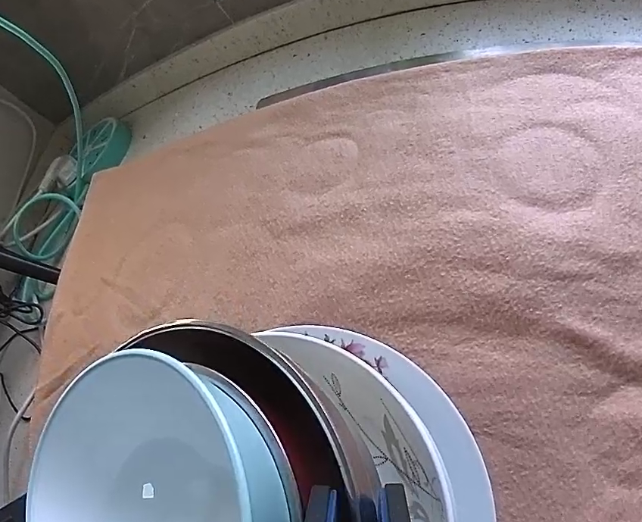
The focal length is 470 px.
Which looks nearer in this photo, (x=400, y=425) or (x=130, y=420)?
(x=130, y=420)

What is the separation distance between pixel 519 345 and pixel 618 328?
0.050 m

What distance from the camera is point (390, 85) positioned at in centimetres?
33.2

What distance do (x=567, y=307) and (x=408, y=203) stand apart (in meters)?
0.109

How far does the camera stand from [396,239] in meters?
0.259

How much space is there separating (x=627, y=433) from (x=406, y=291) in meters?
0.132

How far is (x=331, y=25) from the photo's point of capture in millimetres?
473

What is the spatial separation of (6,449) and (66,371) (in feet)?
0.632

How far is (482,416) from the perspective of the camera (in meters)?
0.197

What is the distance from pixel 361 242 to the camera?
26.9 cm

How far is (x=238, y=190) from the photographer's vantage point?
0.348 m

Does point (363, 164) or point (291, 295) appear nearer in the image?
point (291, 295)

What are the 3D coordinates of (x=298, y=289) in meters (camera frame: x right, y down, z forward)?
(-0.013, 0.016, 0.275)

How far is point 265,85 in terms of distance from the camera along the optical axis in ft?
1.560

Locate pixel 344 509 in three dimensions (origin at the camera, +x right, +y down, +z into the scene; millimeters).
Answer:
(6, 64, 108)

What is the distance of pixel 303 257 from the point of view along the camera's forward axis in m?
0.284

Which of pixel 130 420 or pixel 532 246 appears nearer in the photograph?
pixel 130 420

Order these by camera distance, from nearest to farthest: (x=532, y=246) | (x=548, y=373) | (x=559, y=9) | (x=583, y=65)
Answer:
(x=548, y=373), (x=532, y=246), (x=583, y=65), (x=559, y=9)

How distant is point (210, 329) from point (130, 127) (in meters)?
0.540

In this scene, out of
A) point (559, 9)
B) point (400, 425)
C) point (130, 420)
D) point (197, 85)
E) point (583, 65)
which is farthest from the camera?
point (197, 85)

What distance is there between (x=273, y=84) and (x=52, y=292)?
0.341 m

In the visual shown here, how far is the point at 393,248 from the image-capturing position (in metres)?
0.257

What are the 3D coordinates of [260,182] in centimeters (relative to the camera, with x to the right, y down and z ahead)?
(-4.4, -5.8, 33.9)
